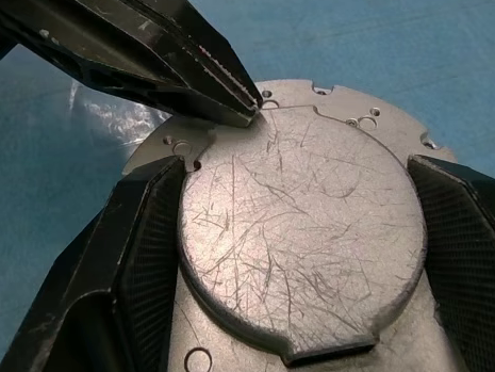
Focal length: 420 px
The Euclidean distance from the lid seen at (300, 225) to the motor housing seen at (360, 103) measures 4.6 cm.
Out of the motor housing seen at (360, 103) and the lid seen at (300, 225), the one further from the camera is the motor housing.
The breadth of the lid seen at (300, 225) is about 5.0 cm.
